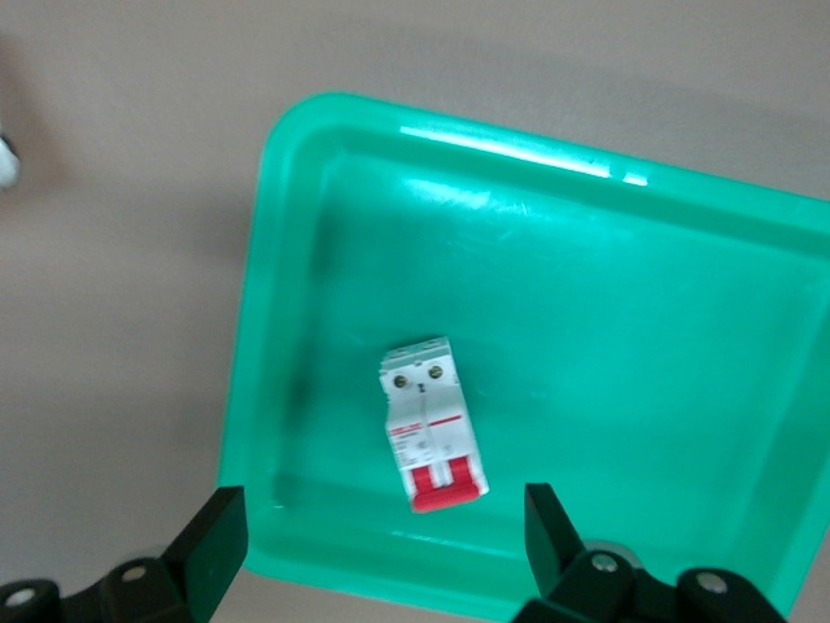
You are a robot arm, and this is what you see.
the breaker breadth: 37 mm
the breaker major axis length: 83 mm
